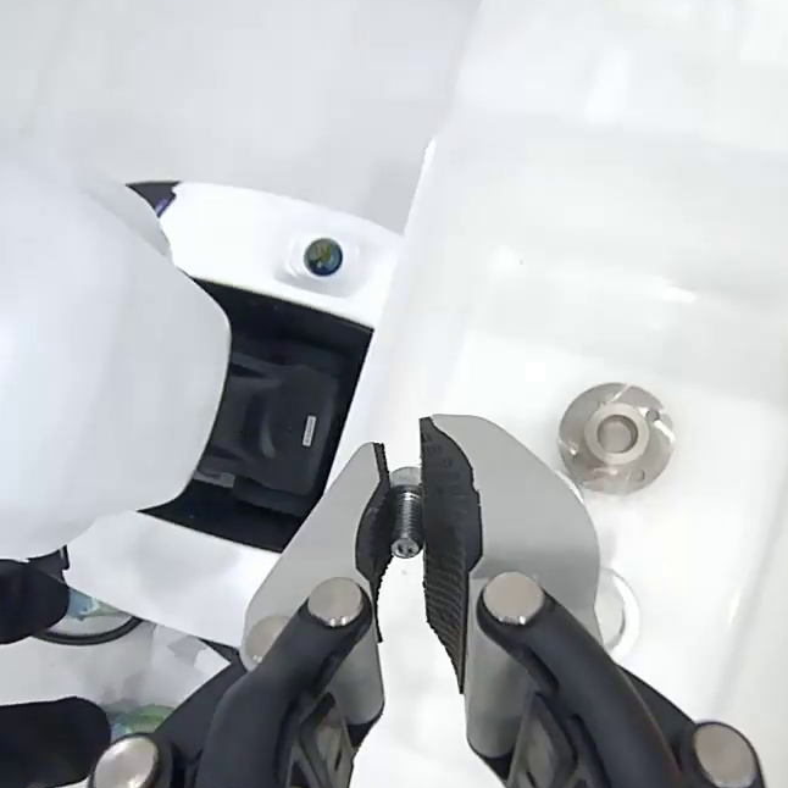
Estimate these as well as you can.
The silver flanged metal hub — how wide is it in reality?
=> 56 millimetres
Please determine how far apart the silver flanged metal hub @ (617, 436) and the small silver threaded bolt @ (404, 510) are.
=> 181 millimetres
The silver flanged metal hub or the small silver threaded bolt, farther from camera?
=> the silver flanged metal hub
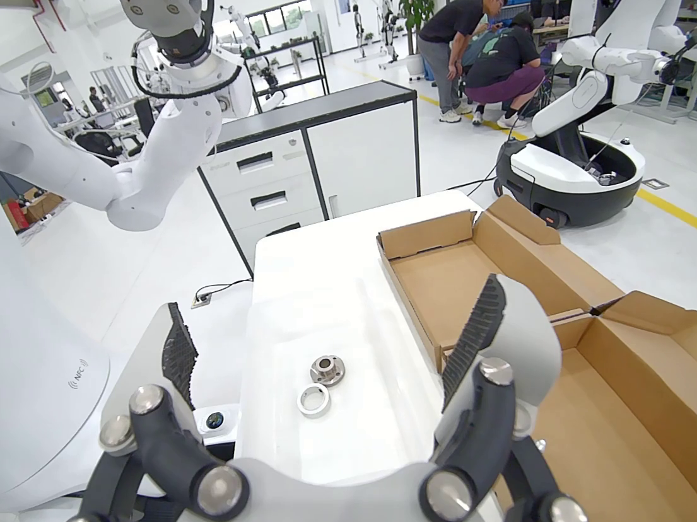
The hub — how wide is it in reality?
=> 51 millimetres
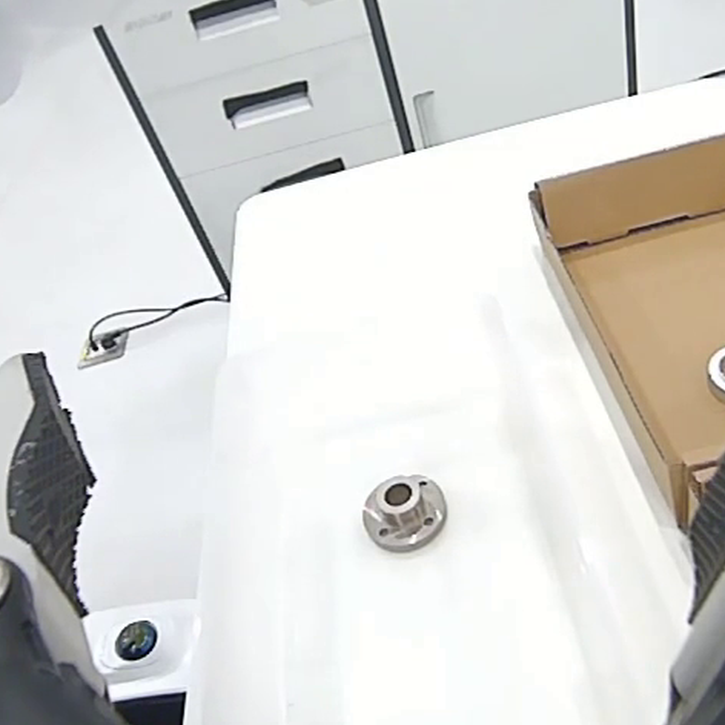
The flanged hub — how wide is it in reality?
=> 55 millimetres
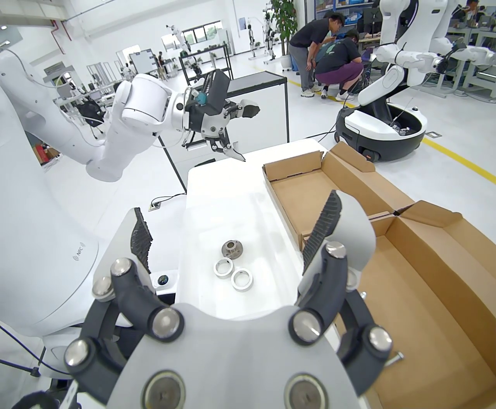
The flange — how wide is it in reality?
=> 53 millimetres
